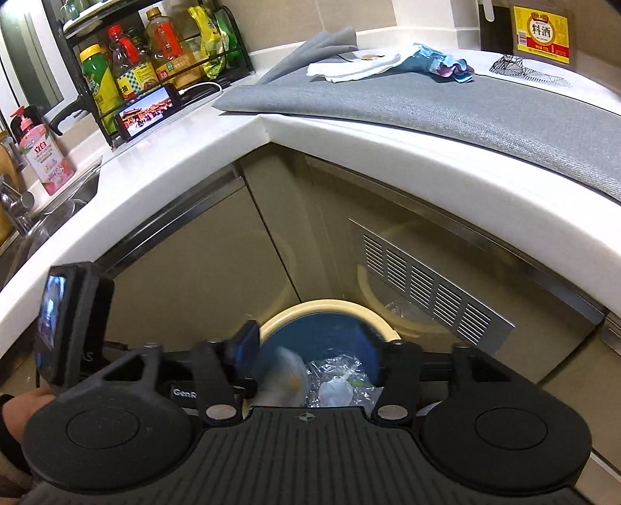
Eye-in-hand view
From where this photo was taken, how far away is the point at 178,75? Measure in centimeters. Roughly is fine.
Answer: ~54 cm.
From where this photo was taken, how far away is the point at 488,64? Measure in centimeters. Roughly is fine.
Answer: ~29 cm.
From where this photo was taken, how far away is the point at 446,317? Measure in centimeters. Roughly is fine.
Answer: ~30 cm.
